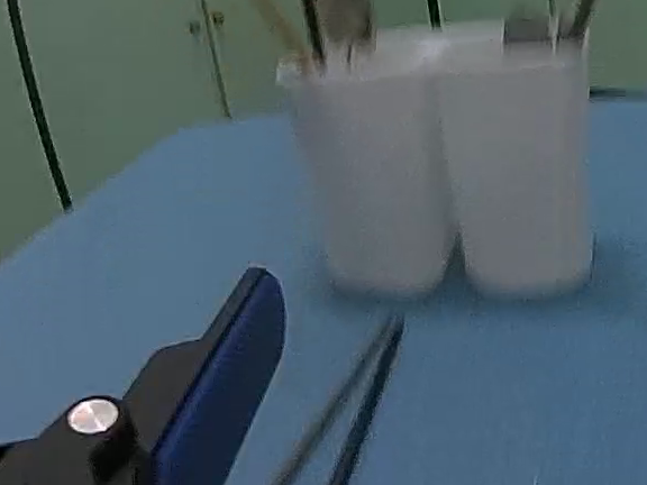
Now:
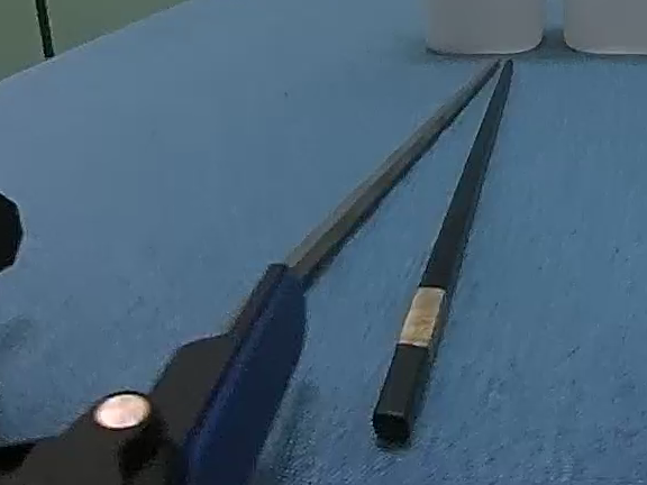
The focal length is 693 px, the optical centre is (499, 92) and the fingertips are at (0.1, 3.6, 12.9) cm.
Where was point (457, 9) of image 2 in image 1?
[358, 250]
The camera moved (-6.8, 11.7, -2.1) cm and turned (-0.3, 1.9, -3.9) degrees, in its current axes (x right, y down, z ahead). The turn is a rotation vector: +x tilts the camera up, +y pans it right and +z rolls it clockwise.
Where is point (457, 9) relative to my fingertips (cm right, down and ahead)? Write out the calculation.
In image 1: (358, 250)
Lens distortion: small
With the camera's turn undone = (358, 250) rotated by (0.3, -1.9, 3.9) degrees = (324, 237)
Shift in y = 237 − 9 = 228 px
Pixels from centre = 237 − 92 = 145 px
Depth = (focal length × move down − pixels from centre × move ahead) ÷ shift = (693 × 11.7 − 145 × (-2.1)) ÷ 228 = (8108.1 − (-304.5)) ÷ 228 = 8412.6 ÷ 228 = 36.9 cm
Right of the camera = (x − centre x) × depth ÷ focal length = (457 − 499) × 36.9 ÷ 693 = -2.2 cm
Down from the camera = (y − centre y) × depth ÷ focal length = (9 − 92) × 36.9 ÷ 693 = -4.4 cm
Offset = (right, down, depth) − fingertips = (-2.2, -4.4, 36.9) − (0.1, 3.6, 12.9) = (-2.3, -8.0, 24.0) cm
If I closed now, would that point be between the fingertips? no
